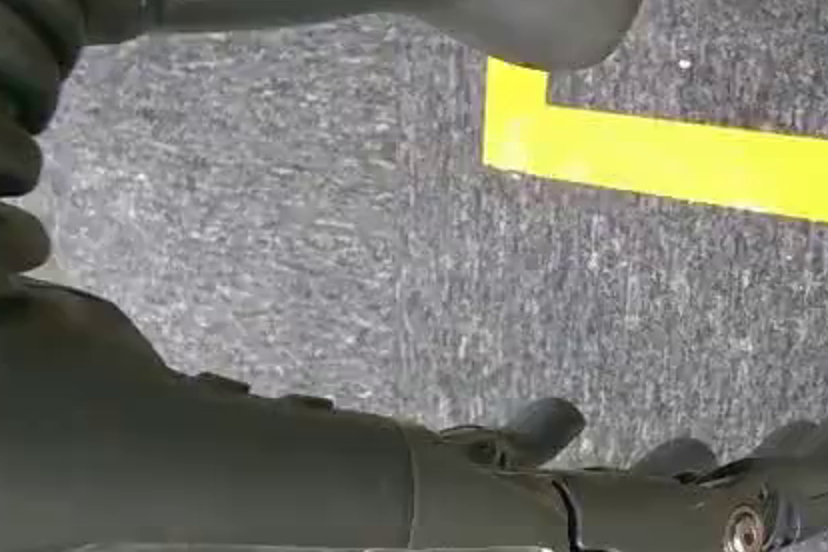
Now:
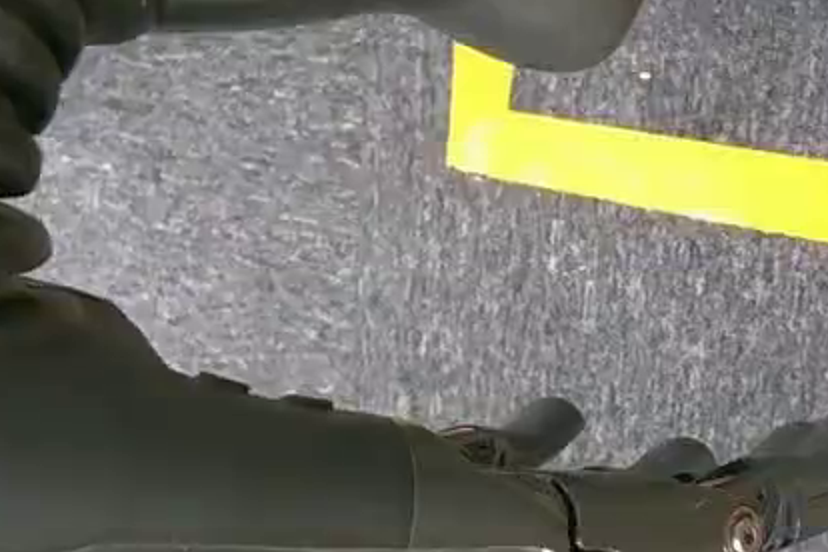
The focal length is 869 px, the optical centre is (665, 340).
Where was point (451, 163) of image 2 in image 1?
[487, 161]
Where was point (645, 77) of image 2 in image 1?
[684, 65]
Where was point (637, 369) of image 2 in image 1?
[682, 365]
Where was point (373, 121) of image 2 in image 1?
[407, 121]
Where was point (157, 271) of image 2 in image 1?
[193, 279]
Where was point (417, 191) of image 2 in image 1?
[453, 190]
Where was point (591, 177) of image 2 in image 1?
[631, 170]
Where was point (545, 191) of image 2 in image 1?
[584, 186]
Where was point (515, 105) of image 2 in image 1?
[552, 99]
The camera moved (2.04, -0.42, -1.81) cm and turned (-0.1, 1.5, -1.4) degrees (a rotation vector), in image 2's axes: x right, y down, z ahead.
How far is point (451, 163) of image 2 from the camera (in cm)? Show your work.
Same point in image 1: (487, 161)
Lens distortion: small
With the camera's turn undone = (487, 161) rotated by (0.1, -1.5, 1.4) degrees = (468, 154)
Parallax in x = 468 − 451 = 17 px
Pixels from centre = 468 − 665 = -197 px
Depth = (focal length × move right − pixels from centre × move ahead) / parallax = (869 × 2.04 − (-197) × (-1.81)) / 17 = (1772.76 − 356.57) / 17 = 1416.19 / 17 = 83.3 cm
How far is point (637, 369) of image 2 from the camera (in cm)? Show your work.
Same point in image 1: (682, 365)
Lens distortion: small
With the camera's turn undone = (682, 365) rotated by (0.1, -1.5, 1.4) degrees = (659, 364)
Parallax in x = 659 − 637 = 22 px
Pixels from centre = 659 − 665 = -6 px
Depth = (focal length × move right − pixels from centre × move ahead) / parallax = (869 × 2.04 − (-6) × (-1.81)) / 22 = (1772.76 − 10.86) / 22 = 1761.9 / 22 = 80.1 cm
